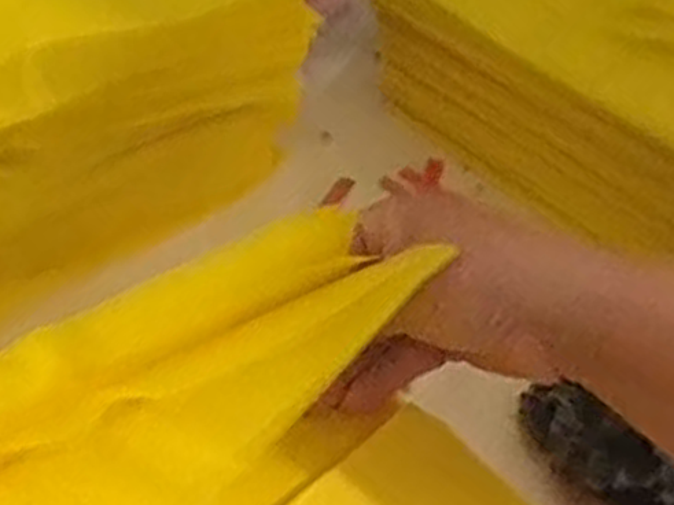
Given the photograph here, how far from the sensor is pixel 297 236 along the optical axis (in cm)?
34.8

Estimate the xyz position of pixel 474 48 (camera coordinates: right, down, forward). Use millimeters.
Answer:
(77, -117, 572)

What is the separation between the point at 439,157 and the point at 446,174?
0.024 metres

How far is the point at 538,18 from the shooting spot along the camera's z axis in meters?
0.552

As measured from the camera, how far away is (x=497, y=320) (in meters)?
0.349

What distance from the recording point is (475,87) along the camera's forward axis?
0.599 m

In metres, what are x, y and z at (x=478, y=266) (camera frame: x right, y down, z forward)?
(0.048, 0.005, 0.346)

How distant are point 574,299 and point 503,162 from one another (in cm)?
29.3

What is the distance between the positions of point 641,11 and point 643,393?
0.883 ft

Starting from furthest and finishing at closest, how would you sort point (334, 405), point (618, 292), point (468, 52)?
point (468, 52) > point (334, 405) > point (618, 292)

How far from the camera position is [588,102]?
52.4cm

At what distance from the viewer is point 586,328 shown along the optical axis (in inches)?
13.27

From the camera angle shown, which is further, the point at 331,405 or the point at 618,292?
the point at 331,405

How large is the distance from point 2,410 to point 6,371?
0.013 meters

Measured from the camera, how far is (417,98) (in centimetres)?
64.4

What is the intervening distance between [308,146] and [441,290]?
31.4 cm

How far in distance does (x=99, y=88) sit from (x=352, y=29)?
28.5 centimetres

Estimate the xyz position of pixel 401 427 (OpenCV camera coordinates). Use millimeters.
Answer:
(24, 67, 379)

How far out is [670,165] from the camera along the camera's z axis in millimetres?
517

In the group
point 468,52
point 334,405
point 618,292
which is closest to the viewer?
point 618,292

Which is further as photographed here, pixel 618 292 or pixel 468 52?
pixel 468 52

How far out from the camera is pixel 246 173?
587 mm
